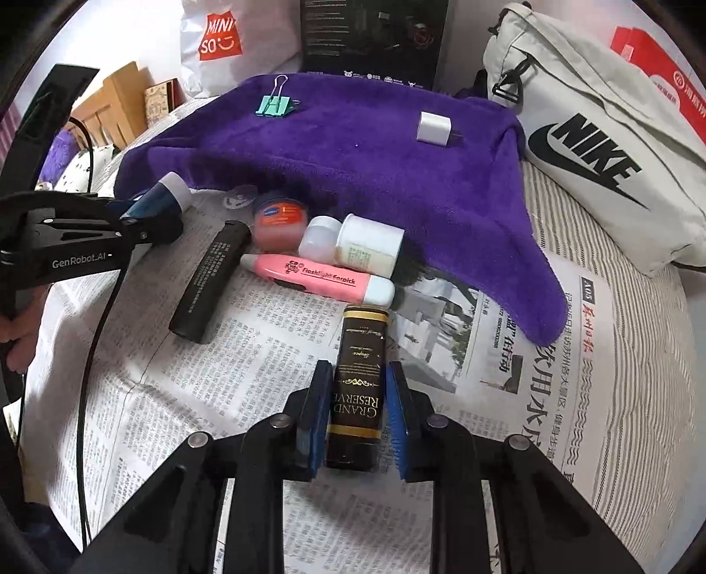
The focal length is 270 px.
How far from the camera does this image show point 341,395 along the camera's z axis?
11.0 cm

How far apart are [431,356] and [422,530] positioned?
8.6 cm

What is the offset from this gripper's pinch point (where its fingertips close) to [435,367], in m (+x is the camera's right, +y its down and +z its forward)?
(0.037, -0.003, 0.001)

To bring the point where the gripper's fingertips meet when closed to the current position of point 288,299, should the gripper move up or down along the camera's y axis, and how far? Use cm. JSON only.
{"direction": "up", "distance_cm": 3.7}

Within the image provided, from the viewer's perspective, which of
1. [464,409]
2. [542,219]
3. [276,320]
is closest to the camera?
[464,409]

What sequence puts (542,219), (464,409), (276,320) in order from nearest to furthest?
(464,409) < (276,320) < (542,219)

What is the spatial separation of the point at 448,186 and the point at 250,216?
0.146 metres

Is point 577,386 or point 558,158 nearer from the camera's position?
point 577,386

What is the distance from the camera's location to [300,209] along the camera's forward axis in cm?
15.4

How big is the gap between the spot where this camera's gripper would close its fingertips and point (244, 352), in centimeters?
6.1

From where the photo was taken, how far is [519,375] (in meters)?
0.126

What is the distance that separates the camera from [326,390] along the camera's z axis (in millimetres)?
98

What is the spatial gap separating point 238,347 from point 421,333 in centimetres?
9.6

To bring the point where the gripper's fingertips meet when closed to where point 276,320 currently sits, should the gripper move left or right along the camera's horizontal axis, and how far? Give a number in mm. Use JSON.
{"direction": "left", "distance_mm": 45}

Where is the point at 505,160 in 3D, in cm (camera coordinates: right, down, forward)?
(12.1, -11.6, 17.9)

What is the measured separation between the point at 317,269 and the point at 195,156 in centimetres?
14.5

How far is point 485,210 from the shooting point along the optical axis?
0.175 metres

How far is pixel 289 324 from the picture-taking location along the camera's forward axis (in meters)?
0.138

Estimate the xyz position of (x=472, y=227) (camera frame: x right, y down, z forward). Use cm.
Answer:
(5.8, -3.8, 12.7)

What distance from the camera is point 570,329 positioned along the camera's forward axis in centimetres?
13.6

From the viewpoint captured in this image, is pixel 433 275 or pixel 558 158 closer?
pixel 433 275

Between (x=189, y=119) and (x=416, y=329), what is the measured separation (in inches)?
12.26

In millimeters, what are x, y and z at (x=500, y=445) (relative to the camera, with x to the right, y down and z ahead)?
(45, 46, 69)

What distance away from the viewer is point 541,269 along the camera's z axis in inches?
4.66

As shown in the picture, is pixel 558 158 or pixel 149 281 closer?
pixel 149 281

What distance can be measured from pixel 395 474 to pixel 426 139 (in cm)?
25.9

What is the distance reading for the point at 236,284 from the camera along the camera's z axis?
0.487 ft
